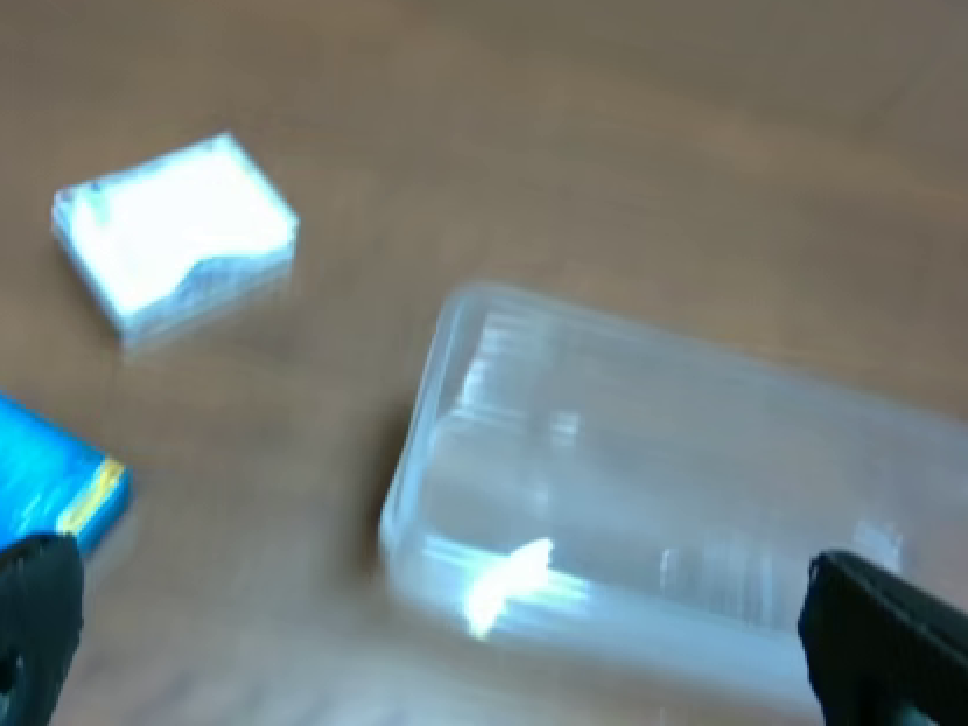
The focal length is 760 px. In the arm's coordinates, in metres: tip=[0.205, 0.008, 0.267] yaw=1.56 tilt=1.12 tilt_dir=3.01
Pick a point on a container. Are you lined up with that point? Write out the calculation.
Container: pixel (635, 472)
Going straight down, the gripper lands: below the picture
Error right in the picture ≈ 0.184 m
Error up in the picture ≈ 0.157 m
Picture right, in the arm's axes = (cos(yaw), sin(yaw)) = (cos(1.56), sin(1.56)) = (0.011, 1.000)
Picture up, in the arm's axes = (-sin(yaw), cos(yaw)) = (-1.000, 0.011)
Move = error right · picture right + error up · picture up = 0.184 · (0.011, 1.000) + 0.157 · (-1.000, 0.011) = (-0.155, 0.186) m
Target = tip + move = (0.205, 0.008) + (-0.155, 0.186) = (0.050, 0.194) m
Distance to move = √((-0.155)² + 0.186²) = 0.242 m
Lined up (within 0.02 m)? 0.242 ≥ 0.02, so no
